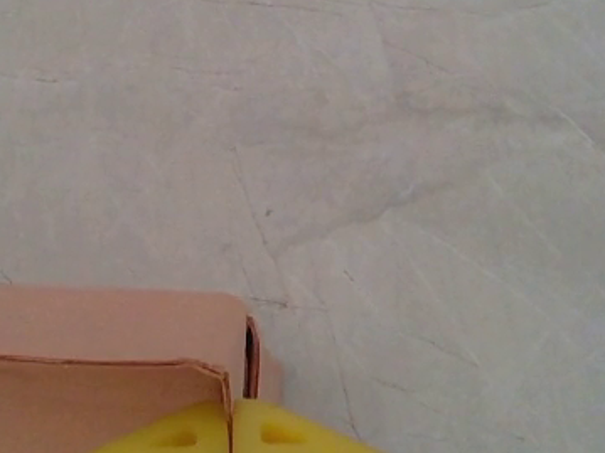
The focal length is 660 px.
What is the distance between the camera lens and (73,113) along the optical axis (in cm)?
24.1

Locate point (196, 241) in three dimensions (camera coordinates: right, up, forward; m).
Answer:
(-0.037, -0.005, 0.227)

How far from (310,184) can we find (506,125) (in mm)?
69

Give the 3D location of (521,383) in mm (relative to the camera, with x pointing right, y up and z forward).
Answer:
(65, -47, 212)

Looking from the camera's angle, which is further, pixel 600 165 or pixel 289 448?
pixel 600 165

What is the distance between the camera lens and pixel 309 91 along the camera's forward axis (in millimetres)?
240

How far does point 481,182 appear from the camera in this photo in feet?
0.751

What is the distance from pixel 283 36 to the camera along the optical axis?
0.246 meters

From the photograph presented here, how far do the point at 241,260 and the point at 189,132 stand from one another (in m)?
0.052

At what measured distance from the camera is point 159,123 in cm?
23.9

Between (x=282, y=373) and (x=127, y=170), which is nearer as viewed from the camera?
(x=282, y=373)

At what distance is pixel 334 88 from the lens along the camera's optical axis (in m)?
0.240

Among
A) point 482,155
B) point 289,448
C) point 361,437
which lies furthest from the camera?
point 482,155

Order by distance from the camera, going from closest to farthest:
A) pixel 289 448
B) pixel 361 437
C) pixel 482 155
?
pixel 289 448
pixel 361 437
pixel 482 155

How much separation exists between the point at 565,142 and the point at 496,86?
0.029 meters

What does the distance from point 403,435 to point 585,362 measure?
0.194 feet

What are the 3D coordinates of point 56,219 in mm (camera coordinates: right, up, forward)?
(-89, 2, 231)

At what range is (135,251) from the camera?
0.227 metres

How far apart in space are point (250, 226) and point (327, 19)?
0.085 metres

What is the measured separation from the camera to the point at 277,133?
236mm

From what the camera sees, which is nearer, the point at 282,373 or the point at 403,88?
the point at 282,373

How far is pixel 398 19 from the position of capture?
0.246 m
